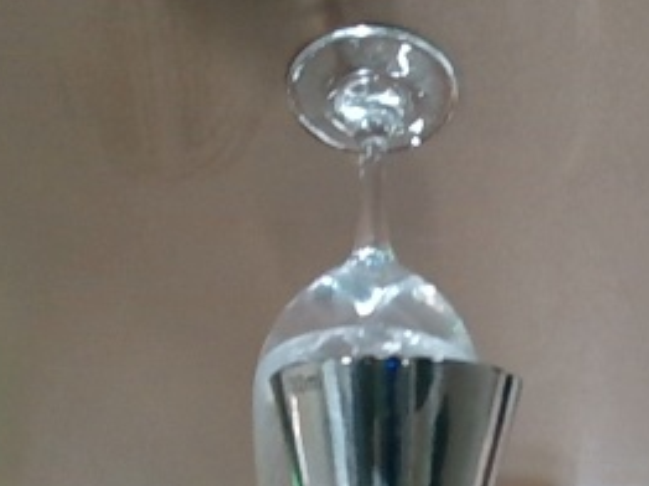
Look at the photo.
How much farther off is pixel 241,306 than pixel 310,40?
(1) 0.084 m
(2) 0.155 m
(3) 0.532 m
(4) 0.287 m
2
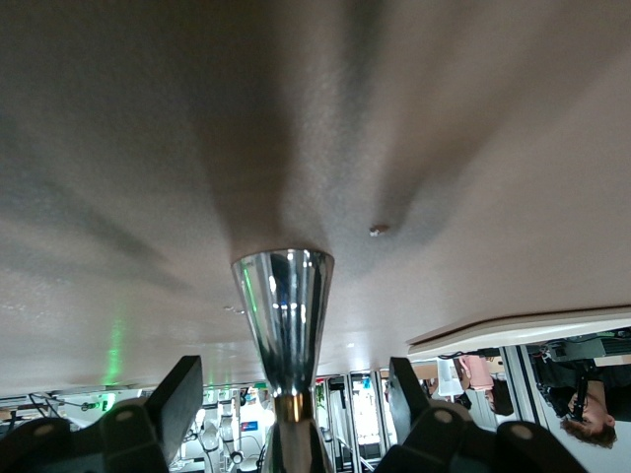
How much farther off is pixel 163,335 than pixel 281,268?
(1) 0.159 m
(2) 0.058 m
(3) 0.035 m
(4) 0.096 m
1
